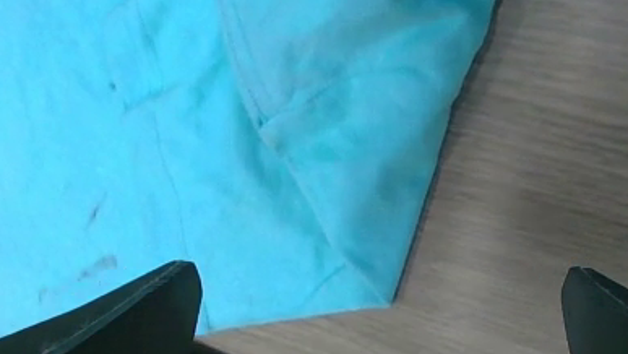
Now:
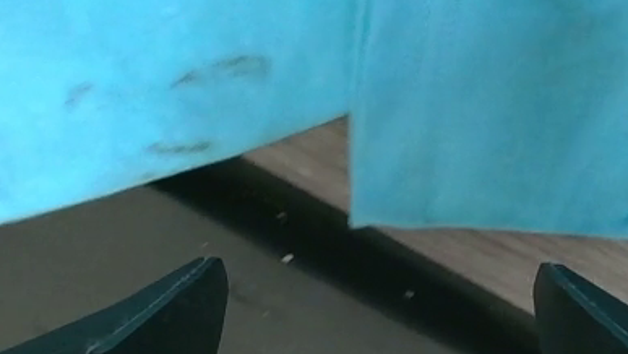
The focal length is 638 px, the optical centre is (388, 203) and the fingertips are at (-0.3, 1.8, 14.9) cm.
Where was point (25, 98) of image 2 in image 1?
[22, 301]
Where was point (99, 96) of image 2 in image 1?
[50, 293]
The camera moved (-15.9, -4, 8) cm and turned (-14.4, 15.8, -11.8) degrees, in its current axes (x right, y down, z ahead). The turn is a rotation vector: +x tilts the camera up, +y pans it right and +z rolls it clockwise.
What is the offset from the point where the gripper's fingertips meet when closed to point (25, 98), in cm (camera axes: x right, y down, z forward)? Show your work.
In image 1: (22, 301)
Lens distortion: small
Without the rotation = (22, 301) rotated by (14.4, -15.8, 11.8) degrees = (-267, 26)
Disparity in x = -267 - 25 = -292 px
Pixels from centre = -267 - 388 = -655 px
Depth = (focal length * move right - pixels from centre * move ahead) / disparity = (638 * (-15.9) - (-655) * 8) / (-292) = (-10144.2 - (-5240)) / (-292) = -4904.2 / (-292) = 16.8 cm
Right of the camera: about -9.7 cm
Down from the camera: about -2.8 cm
From the fingertips = (right, down, depth) - fingertips = (-9.7, -2.8, 16.8) - (-0.3, 1.8, 14.9) = (-9.4, -4.6, 1.9) cm
Would the fingertips close on that exact spot? no
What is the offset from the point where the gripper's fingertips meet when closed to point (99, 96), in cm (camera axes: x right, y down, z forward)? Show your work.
In image 1: (50, 293)
Lens distortion: small
Without the rotation = (50, 293) rotated by (14.4, -15.8, 11.8) degrees = (-224, 24)
Disparity in x = -224 - 99 = -323 px
Pixels from centre = -224 - 388 = -612 px
Depth = (focal length * move right - pixels from centre * move ahead) / disparity = (638 * (-15.9) - (-612) * 8) / (-323) = (-10144.2 - (-4896)) / (-323) = -5248.2 / (-323) = 16.2 cm
Right of the camera = (x - centre x) * depth / focal length = (99 - 388) * 16.2 / 638 = -7.3 cm
Down from the camera = (y - centre y) * depth / focal length = (96 - 203) * 16.2 / 638 = -2.7 cm
From the fingertips = (right, down, depth) - fingertips = (-7.3, -2.7, 16.2) - (-0.3, 1.8, 14.9) = (-7.0, -4.5, 1.3) cm
Would the fingertips close on that exact spot? no
